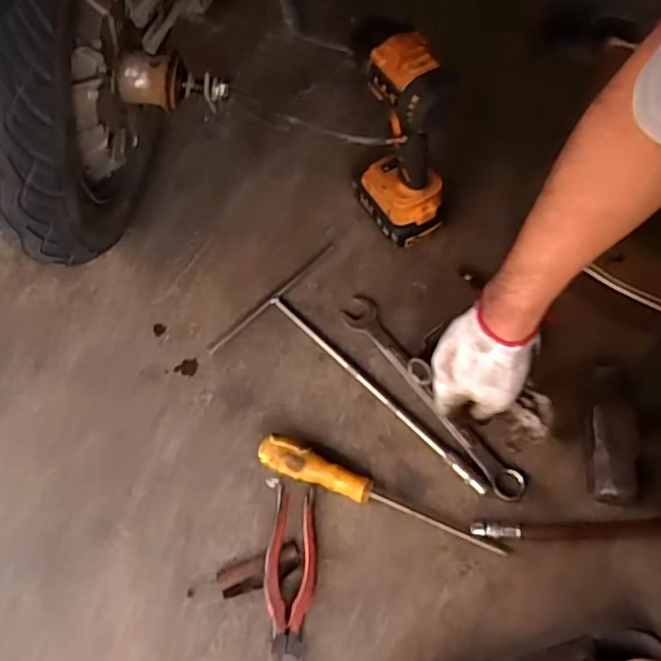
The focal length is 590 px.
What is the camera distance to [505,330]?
1.614 ft

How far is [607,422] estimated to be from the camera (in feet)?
1.924

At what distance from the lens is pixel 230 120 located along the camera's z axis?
79.5 centimetres

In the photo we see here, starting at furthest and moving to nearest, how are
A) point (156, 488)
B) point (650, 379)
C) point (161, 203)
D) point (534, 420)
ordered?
point (161, 203) > point (650, 379) > point (156, 488) > point (534, 420)

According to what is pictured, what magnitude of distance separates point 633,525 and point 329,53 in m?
0.766

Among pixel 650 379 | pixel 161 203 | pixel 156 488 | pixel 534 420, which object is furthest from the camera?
pixel 161 203

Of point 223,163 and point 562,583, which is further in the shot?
point 223,163

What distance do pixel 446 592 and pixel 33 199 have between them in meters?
0.499

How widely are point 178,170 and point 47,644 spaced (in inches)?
21.01

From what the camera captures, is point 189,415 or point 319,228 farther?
point 319,228

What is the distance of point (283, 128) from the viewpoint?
81.3cm

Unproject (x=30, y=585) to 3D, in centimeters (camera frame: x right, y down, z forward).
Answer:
(-27.8, 22.8, 57.4)

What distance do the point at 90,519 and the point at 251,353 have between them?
0.227 m

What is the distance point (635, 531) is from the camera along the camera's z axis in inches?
23.46

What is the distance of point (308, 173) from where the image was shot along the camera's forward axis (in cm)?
77.5

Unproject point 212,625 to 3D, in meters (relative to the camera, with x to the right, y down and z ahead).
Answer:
(-0.107, 0.258, 0.567)

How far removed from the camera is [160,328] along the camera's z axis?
0.692 meters

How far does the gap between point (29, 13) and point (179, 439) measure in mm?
419

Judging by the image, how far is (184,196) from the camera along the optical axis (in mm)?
758

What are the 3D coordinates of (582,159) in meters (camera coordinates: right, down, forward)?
(0.173, -0.121, 0.400)

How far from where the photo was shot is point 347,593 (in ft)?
1.894

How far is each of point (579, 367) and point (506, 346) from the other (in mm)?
232

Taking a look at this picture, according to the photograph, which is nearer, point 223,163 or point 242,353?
point 242,353
